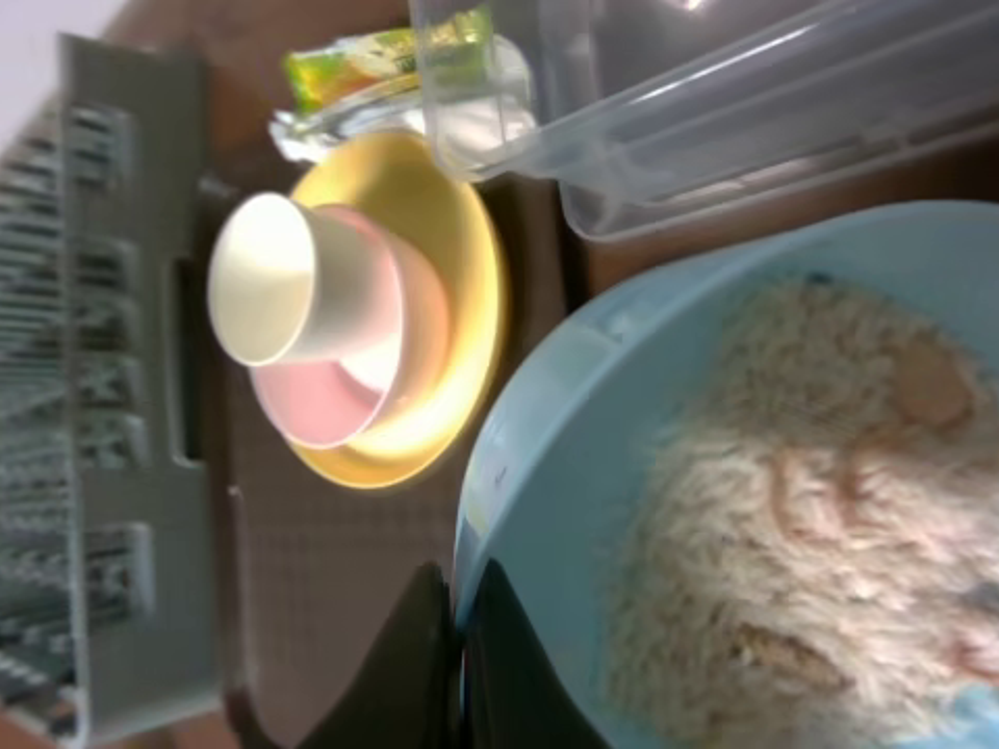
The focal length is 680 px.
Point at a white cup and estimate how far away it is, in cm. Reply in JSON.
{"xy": [338, 321], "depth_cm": 28.4}
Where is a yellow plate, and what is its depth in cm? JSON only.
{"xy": [379, 175], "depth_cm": 35.5}
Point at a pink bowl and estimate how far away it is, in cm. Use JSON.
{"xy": [327, 398], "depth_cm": 36.4}
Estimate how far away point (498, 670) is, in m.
0.067
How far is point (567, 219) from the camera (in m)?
0.290
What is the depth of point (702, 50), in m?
0.251
